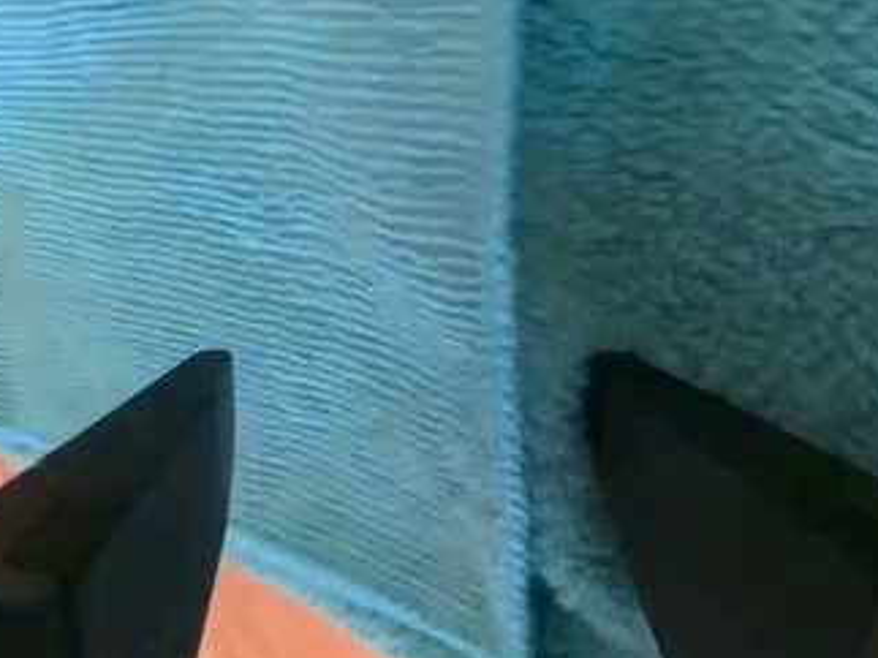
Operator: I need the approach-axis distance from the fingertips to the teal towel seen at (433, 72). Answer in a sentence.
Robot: The forward distance from the fingertips along the tool axis to the teal towel seen at (433, 72) is 0.9 cm.
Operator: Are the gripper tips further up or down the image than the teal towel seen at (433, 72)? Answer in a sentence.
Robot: In the image, the gripper tips appear further down.
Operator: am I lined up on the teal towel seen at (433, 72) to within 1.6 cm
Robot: No
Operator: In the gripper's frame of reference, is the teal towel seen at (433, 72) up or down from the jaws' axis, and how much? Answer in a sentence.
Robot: The up/down move of the end effector in its own frame that lines it up with the teal towel seen at (433, 72) is 3.9 cm up.
